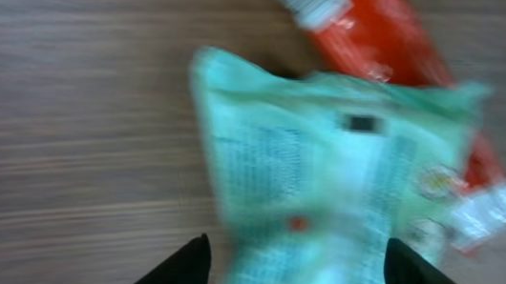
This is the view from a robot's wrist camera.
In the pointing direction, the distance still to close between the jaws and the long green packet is 0.7 inches.
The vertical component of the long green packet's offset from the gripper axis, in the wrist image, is 1.0 inches up.
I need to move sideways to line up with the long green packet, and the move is 0.5 inches to the right.
